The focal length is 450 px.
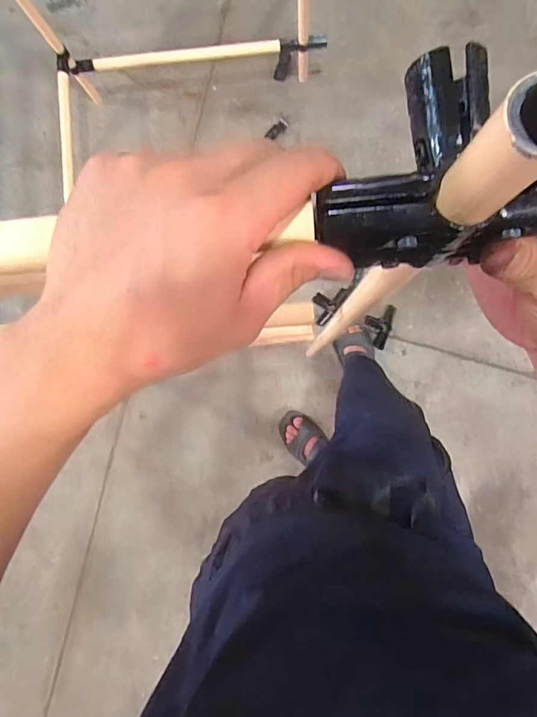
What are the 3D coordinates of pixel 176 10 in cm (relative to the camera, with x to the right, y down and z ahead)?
(-32.9, -123.7, 161.2)

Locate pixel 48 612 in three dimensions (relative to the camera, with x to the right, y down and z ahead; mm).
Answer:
(-696, 803, 1433)

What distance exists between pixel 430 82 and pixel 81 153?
1606 mm

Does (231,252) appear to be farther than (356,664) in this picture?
No

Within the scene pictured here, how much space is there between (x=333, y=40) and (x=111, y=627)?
6.510 ft

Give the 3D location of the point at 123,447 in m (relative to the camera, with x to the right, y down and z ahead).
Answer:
(-0.452, 0.276, 1.408)

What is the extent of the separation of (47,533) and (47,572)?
0.125 metres

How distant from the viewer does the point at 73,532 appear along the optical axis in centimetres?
141.4

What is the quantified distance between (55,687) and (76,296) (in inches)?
67.44

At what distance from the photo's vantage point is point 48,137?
157.7 centimetres

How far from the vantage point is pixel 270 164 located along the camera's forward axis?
0.615 ft

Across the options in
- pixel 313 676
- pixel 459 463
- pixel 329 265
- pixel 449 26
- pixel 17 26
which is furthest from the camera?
pixel 17 26

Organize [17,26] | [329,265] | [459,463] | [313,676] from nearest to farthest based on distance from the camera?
1. [329,265]
2. [313,676]
3. [459,463]
4. [17,26]

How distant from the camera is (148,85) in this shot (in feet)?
5.145

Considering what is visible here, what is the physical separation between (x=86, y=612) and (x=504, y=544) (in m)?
1.267

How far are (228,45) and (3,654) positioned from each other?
2.134 metres

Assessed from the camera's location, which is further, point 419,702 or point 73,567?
point 73,567

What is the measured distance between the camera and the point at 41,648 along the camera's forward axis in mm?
1434

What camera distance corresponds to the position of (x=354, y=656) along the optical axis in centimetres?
27.6

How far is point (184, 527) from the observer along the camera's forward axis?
1333mm

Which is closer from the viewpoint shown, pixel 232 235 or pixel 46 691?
pixel 232 235

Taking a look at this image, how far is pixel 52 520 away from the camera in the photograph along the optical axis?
4.628 ft

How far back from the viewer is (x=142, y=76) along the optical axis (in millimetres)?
1566
